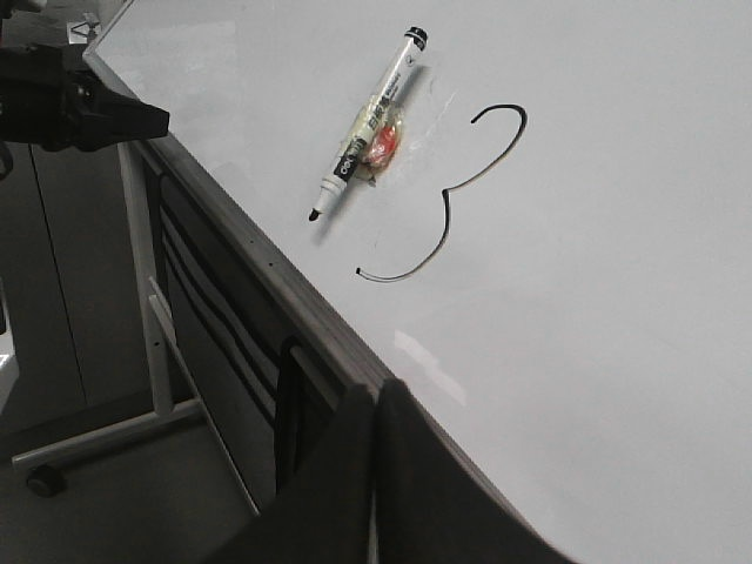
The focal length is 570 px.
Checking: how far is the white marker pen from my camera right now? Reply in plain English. Around 349 mm.
